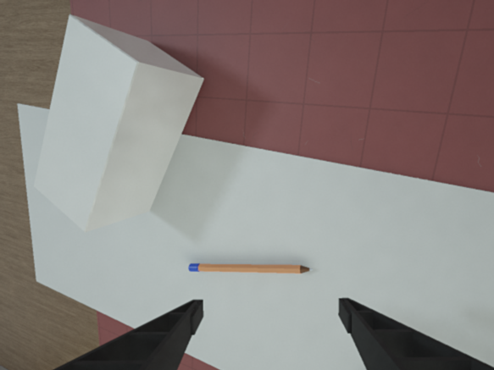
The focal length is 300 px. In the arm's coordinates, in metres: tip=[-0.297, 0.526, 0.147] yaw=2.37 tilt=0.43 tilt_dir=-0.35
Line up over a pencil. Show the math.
Pencil: at (249, 268)
Going straight down, the gripper lands at: (312, 250)
Error right in the image ≈ -0.050 m
Error up in the image ≈ -0.021 m
Image right, in the arm's axes = (cos(yaw), sin(yaw)) = (cos(2.37), sin(2.37)) = (-0.717, 0.697)
Image up, in the arm's axes = (-sin(yaw), cos(yaw)) = (-0.697, -0.717)
Move = error right * image right + error up * image up = -0.050 * (-0.717, 0.697) + (-0.021) * (-0.697, -0.717) = (0.050, -0.020) m
Goal = tip + move = (-0.297, 0.526) + (0.050, -0.020) = (-0.247, 0.506) m
Distance to move = sqrt(0.050^2 + (-0.020)^2) = 0.054 m
Already lined up (within 0.02 m)? 0.054 >= 0.02, so no
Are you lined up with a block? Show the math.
Block: at (111, 124)
Going straight down, the gripper lands at: (312, 250)
Error right in the image ≈ -0.115 m
Error up in the image ≈ 0.093 m
Image right, in the arm's axes = (cos(yaw), sin(yaw)) = (cos(2.37), sin(2.37)) = (-0.717, 0.697)
Image up, in the arm's axes = (-sin(yaw), cos(yaw)) = (-0.697, -0.717)
Move = error right * image right + error up * image up = -0.115 * (-0.717, 0.697) + 0.093 * (-0.697, -0.717) = (0.018, -0.147) m
Goal = tip + move = (-0.297, 0.526) + (0.018, -0.147) = (-0.279, 0.379) m
Distance to move = sqrt(0.018^2 + (-0.147)^2) = 0.148 m
Lined up (within 0.02 m)? 0.148 >= 0.02, so no
